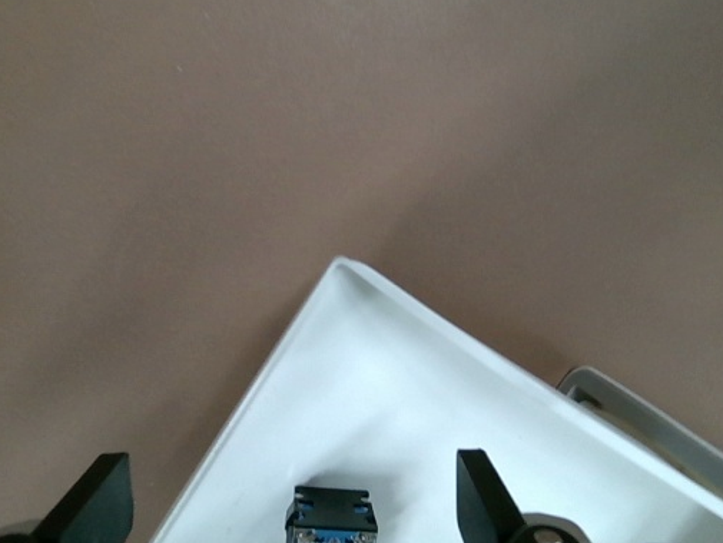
(1) Say whether the button located at 331,540 is located less than 100 millimetres from the camera that shot this. Return JSON.
Solution: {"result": false}
(2) From this vantage point, how far off is pixel 460,487? I need it in mm. Return JSON.
Solution: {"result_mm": 147}
(3) Next, the distance between pixel 25,388 and the button located at 331,540. I need it in mm. Return JSON.
Solution: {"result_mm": 187}
(4) Camera distance of pixel 79,429? I need it in mm. Return JSON.
Solution: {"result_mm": 298}
(5) Let me know the depth of pixel 623,254. I need it in mm. Return JSON.
Solution: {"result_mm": 314}
(6) Please tell me the depth of pixel 580,6 as seen from the camera. I need it in mm. Return JSON.
Solution: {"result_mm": 284}
(7) What distance is pixel 541,288 from the camera at? I need it in mm. Return JSON.
Solution: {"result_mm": 313}
(8) From where this photo was taken, how far away is pixel 25,388? I need it in mm. Return JSON.
Solution: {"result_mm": 290}
